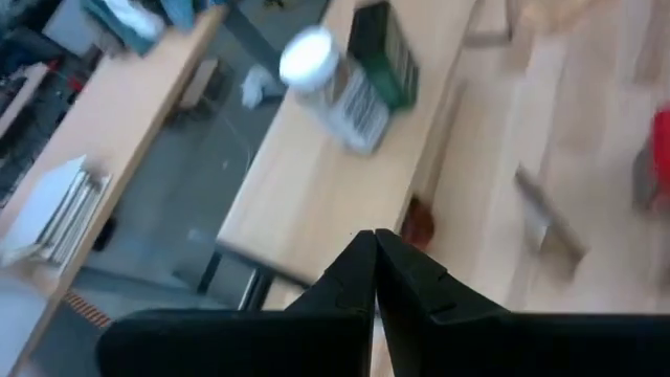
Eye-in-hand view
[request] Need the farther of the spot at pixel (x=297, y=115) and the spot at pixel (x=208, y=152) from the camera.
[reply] The spot at pixel (x=208, y=152).
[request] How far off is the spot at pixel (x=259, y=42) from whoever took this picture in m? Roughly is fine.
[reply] About 1.6 metres.
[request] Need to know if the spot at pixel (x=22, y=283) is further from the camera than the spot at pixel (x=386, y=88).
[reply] Yep.
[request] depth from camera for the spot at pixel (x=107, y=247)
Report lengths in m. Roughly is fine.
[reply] About 2.2 metres.
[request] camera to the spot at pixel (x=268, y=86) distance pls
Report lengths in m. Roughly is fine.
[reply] About 2.0 metres.
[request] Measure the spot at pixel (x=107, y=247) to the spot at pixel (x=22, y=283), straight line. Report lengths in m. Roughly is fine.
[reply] About 1.6 metres.
